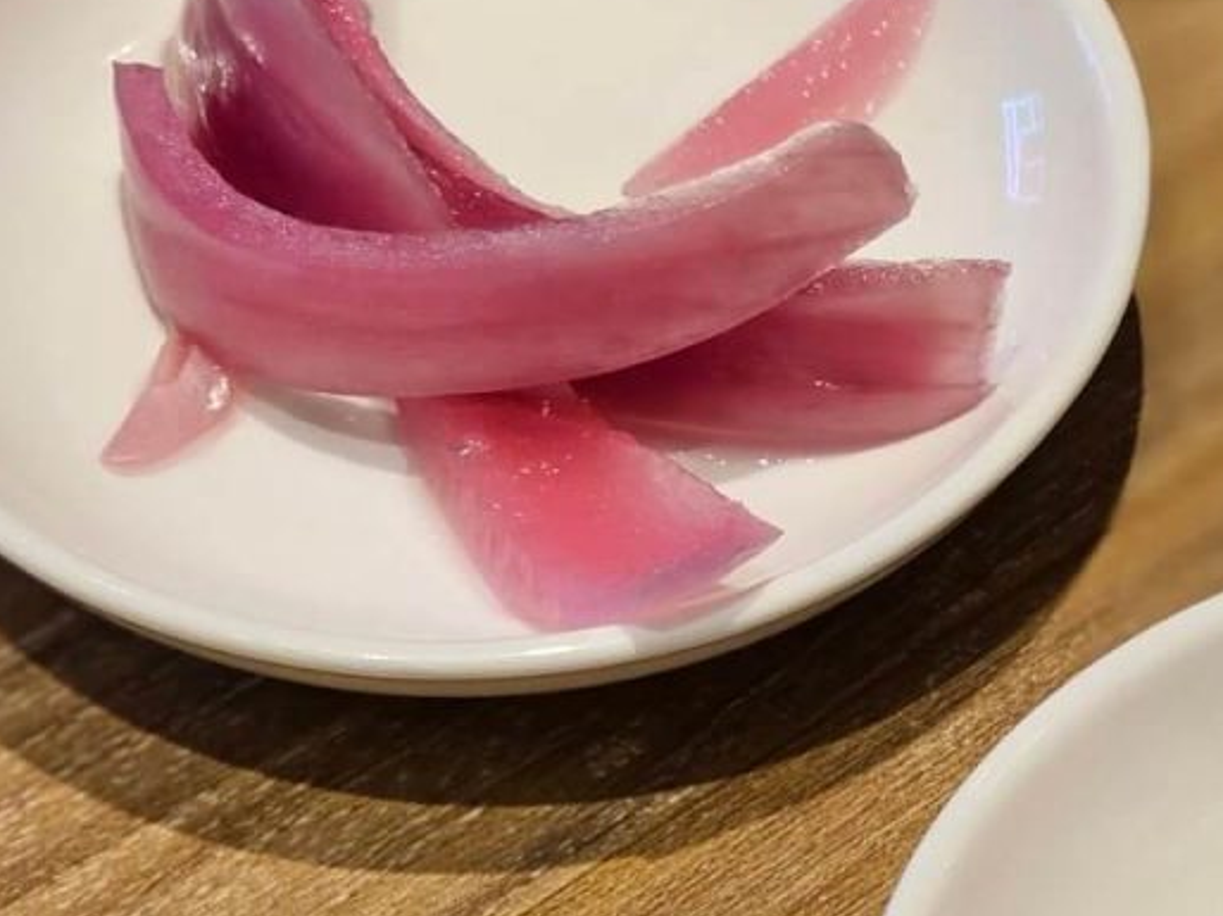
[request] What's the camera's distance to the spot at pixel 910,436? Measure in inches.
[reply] 12.4 in
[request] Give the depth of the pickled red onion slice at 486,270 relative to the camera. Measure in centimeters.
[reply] 30.4 cm
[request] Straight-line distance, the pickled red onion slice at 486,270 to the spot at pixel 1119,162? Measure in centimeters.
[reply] 4.5 cm
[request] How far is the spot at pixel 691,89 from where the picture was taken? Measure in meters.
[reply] 0.335 m
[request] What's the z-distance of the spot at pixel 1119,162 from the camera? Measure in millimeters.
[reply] 320 mm
